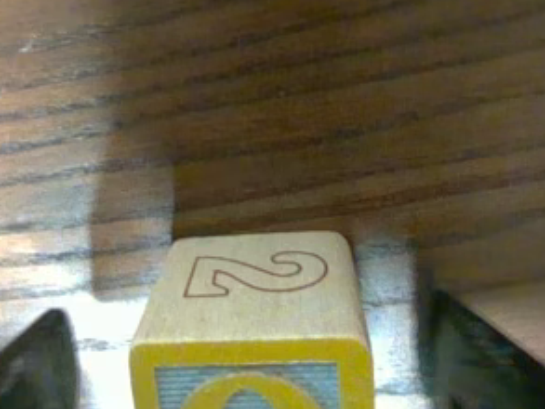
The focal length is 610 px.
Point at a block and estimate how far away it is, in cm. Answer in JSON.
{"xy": [250, 357], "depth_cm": 7.3}
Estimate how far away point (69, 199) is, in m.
0.102
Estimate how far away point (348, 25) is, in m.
0.091
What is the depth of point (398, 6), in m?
0.090
